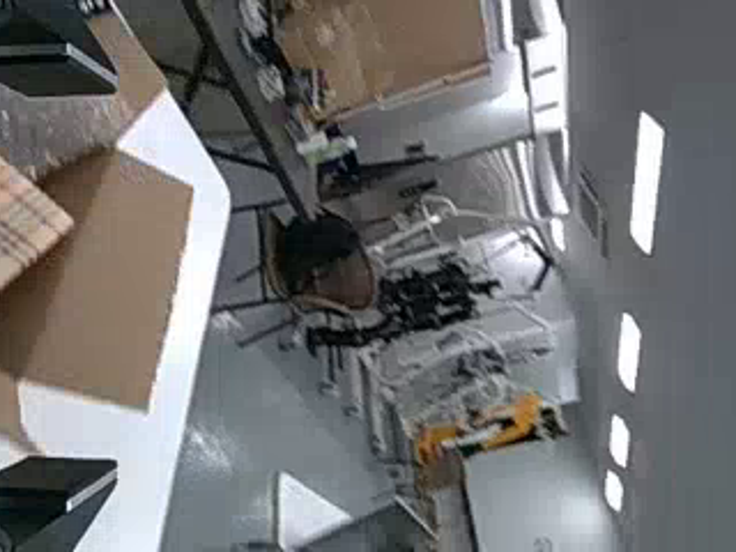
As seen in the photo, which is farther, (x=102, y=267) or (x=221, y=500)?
(x=221, y=500)

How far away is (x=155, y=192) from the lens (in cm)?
40.8

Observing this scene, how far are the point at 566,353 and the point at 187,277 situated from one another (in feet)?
24.945

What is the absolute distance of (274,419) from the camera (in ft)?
9.128

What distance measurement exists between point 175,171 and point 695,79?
325.6cm

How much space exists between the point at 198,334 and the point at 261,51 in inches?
44.00

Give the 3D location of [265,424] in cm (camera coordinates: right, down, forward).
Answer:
(-55.0, 79.7, 266.7)

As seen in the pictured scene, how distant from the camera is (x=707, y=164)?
3053 mm

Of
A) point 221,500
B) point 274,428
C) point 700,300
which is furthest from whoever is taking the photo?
point 700,300

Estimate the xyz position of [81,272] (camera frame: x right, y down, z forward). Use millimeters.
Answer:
(-186, -2, 319)

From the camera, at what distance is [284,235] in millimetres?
2210

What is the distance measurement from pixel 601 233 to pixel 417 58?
297.6cm

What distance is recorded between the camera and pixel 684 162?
130.22 inches

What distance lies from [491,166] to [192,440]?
3.928m

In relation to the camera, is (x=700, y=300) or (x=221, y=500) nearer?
(x=221, y=500)

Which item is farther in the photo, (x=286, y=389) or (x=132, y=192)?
(x=286, y=389)

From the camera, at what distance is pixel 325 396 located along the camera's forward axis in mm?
3642

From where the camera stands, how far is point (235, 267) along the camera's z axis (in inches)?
105.96

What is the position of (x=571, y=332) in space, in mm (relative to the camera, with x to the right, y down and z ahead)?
(2958, 822, 7320)

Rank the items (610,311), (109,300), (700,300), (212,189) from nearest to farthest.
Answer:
(109,300) < (212,189) < (700,300) < (610,311)

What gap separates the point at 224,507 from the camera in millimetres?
2124

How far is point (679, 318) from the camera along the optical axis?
13.335 feet

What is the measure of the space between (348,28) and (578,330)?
6877mm
